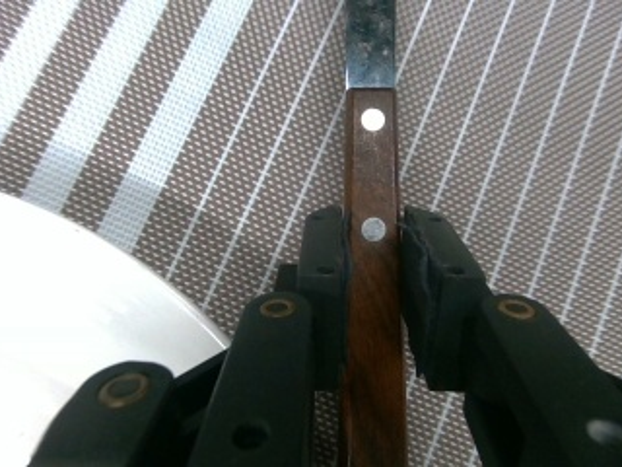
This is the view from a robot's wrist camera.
Tell me which of the knife at (374,195) and the spot at pixel (488,22) is more distant from the lens.
the spot at pixel (488,22)
Compare the depth of the spot at pixel (331,323) and the spot at pixel (35,405). Which is farther?
the spot at pixel (35,405)
Find the distance between the spot at pixel (453,384) and the camera.
7.7 cm
Let me check the distance from the knife at (374,195) to the spot at pixel (203,117).
6.4 cm
Answer this for the image: the spot at pixel (170,45) closer to the camera than the spot at pixel (115,267)?
no
What's the depth of the spot at pixel (203,117) in this frame?
13.0 cm
Can you measure the spot at pixel (488,22) to the spot at pixel (453,384)?
12.0 cm
